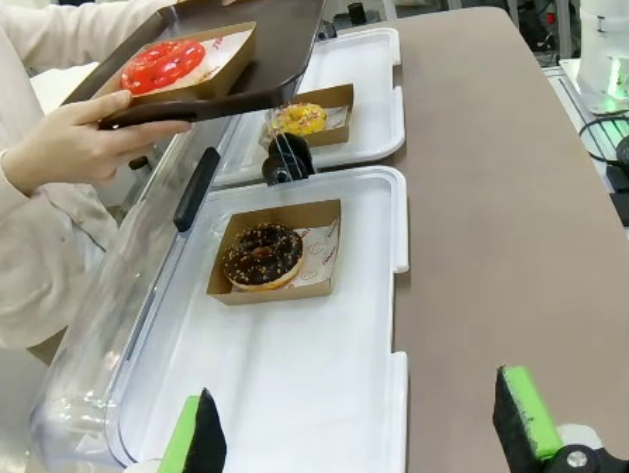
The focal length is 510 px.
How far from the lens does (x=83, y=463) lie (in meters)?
0.288

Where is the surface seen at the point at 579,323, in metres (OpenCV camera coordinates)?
(0.247, 0.080, 0.428)

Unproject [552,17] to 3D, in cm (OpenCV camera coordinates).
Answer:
(132.0, -121.6, 244.0)

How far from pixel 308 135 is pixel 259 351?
1.144ft

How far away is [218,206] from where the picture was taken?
67.7 centimetres

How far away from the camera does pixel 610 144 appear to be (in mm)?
801

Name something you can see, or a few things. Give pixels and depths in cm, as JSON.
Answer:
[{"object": "white tray", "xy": [325, 462], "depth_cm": 39.5}]

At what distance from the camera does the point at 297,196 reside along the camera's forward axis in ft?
2.105

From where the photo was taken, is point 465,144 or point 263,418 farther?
point 465,144

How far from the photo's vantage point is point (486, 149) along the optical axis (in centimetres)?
64.4

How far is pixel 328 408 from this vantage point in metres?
0.432

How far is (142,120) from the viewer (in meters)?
0.432

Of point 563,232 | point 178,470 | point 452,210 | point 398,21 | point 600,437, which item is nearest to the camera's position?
point 178,470

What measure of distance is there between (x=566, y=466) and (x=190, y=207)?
0.323m

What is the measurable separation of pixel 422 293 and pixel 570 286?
15.1cm

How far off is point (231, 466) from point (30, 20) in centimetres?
70.4

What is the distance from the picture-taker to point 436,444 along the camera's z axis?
38.7 centimetres

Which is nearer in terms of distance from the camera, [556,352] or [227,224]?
[556,352]
